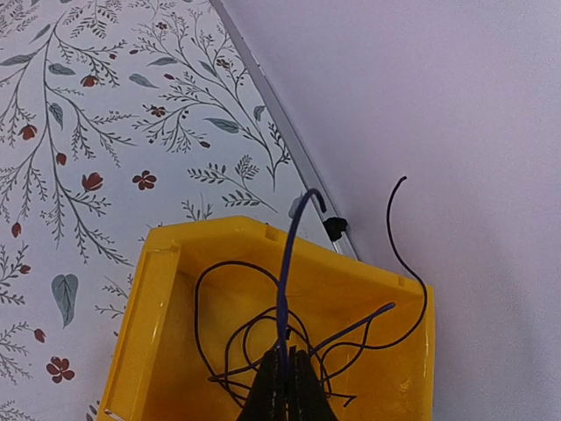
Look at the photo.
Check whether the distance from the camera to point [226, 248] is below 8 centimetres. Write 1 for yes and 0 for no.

0

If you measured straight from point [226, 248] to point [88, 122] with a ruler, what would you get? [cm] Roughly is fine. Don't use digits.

Sixteen centimetres.

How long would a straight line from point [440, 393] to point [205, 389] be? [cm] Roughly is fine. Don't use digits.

Twenty-three centimetres.

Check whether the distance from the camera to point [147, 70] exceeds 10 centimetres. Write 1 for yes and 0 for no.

1

